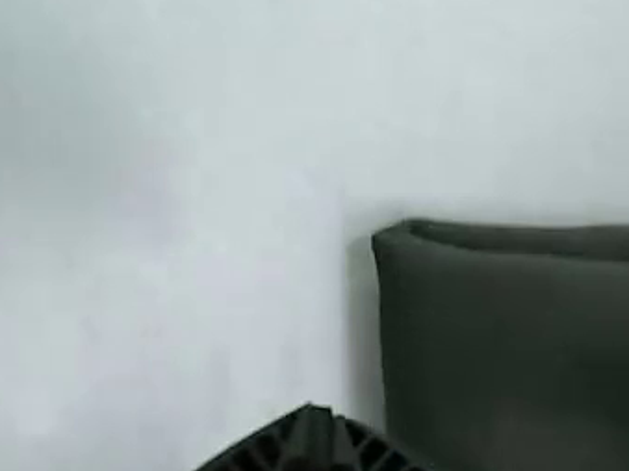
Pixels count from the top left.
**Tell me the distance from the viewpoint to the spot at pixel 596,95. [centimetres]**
17.9cm

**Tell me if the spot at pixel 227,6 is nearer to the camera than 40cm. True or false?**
true

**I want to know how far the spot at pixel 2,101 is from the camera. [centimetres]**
18.4cm

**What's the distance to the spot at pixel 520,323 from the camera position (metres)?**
0.184m

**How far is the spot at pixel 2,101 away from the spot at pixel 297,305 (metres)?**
0.075m

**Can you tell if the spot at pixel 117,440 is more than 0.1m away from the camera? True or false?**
true

